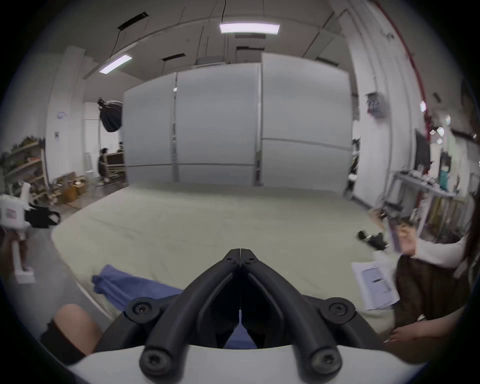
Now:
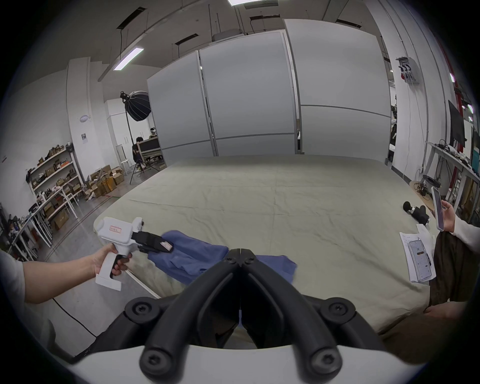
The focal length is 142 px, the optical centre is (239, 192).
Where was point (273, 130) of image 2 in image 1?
[234, 160]
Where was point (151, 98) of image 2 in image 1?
[124, 111]
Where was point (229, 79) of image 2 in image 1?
[199, 106]
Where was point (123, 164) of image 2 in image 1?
[88, 174]
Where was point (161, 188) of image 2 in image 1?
[116, 208]
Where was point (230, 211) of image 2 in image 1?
[176, 240]
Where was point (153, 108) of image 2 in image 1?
[124, 123]
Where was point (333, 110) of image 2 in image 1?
[294, 144]
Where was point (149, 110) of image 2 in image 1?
[120, 124]
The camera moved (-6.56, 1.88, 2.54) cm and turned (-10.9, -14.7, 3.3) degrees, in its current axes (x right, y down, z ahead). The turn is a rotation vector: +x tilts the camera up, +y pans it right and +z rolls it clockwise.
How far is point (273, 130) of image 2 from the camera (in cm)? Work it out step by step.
In image 1: (234, 160)
Lens distortion: too large to triangulate
Depth by eye ≈ 142.0 cm
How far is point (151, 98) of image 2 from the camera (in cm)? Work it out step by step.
In image 1: (124, 111)
Lens distortion: too large to triangulate
Depth by eye ≈ 156.0 cm
